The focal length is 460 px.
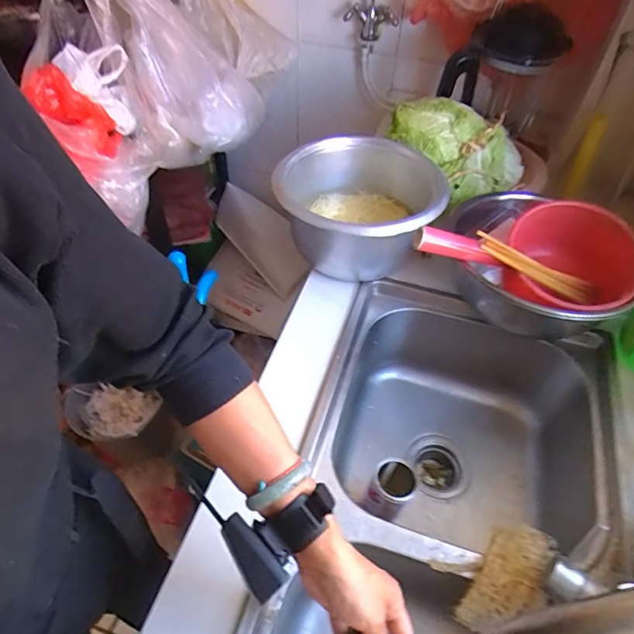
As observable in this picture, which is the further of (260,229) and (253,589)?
(260,229)

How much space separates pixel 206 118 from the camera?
2.882ft

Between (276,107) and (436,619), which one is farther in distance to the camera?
(276,107)

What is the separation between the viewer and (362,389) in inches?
33.15

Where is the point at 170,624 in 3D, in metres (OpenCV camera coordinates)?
(-0.151, 0.318, 0.474)

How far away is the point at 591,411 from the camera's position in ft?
2.286

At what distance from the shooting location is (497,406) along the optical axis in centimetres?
81.3

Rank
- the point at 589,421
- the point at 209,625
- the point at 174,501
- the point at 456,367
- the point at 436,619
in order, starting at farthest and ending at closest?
1. the point at 174,501
2. the point at 456,367
3. the point at 589,421
4. the point at 436,619
5. the point at 209,625

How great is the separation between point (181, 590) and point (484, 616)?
12.84 inches

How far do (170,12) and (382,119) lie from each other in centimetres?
55.6

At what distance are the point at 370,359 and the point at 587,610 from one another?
0.610m

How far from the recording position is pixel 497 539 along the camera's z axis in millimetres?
532

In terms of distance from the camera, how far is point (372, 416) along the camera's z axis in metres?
0.812

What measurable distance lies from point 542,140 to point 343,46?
0.526 meters

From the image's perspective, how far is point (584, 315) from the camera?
0.583m

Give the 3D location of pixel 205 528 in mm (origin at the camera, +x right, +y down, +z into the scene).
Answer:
(-125, 238, 513)

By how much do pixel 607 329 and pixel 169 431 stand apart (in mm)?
1080

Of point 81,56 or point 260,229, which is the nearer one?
point 81,56

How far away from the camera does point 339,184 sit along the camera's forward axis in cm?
87.3

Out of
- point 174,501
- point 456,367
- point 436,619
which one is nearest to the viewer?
point 436,619

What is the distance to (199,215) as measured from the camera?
1356 millimetres

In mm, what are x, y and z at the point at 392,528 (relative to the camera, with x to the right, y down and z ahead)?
(90, 251, 544)

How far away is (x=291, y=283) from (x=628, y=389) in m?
0.967
